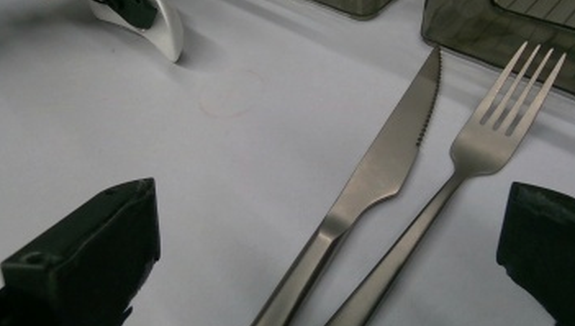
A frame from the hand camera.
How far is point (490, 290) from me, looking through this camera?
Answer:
~12.1 centimetres
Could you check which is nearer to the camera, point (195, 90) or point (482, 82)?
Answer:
point (482, 82)
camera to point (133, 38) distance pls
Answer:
~25.4 centimetres
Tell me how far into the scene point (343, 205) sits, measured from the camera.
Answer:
~14.8 centimetres
